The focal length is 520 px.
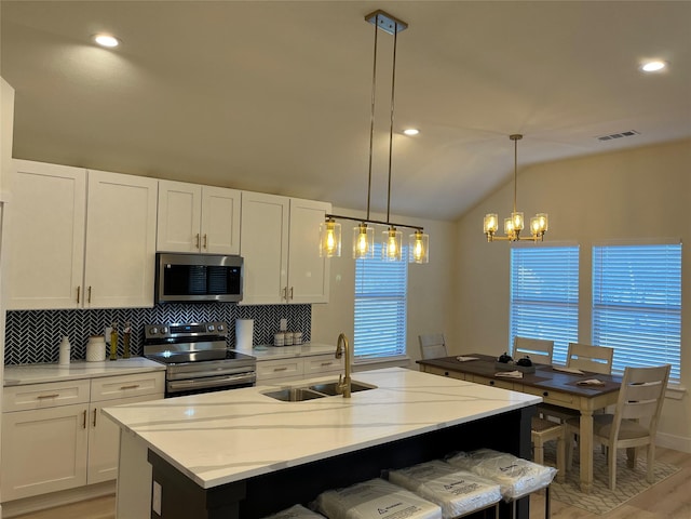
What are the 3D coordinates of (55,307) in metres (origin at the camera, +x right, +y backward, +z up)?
(-2.00, -3.61, -0.33)

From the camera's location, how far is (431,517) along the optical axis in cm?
212

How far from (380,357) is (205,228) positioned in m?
2.76

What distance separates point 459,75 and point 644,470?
3.53m

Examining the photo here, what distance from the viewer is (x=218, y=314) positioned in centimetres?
479

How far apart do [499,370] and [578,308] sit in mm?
1681

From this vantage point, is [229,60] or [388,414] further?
[229,60]

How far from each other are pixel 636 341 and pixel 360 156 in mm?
3294

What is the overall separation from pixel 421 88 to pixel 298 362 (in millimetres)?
2544

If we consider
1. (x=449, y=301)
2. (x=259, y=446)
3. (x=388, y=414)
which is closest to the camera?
(x=259, y=446)

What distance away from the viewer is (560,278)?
19.2ft

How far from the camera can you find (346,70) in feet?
11.0

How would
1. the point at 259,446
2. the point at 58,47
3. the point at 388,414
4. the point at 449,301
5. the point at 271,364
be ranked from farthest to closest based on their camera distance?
the point at 449,301 → the point at 271,364 → the point at 58,47 → the point at 388,414 → the point at 259,446

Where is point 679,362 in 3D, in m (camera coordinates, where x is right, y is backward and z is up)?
(3.13, -4.89, -0.97)

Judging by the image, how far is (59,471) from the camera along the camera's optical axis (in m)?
3.42

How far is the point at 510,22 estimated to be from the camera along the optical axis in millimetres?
2715

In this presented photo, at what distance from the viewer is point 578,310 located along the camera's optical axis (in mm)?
5660

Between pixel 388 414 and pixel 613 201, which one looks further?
pixel 613 201

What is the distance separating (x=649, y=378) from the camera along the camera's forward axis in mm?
3877

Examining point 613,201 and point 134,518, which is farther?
point 613,201

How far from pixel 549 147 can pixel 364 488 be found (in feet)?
13.2

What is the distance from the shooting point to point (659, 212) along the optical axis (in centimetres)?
505

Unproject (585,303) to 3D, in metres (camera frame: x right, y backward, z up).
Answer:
(2.57, -5.58, -0.47)
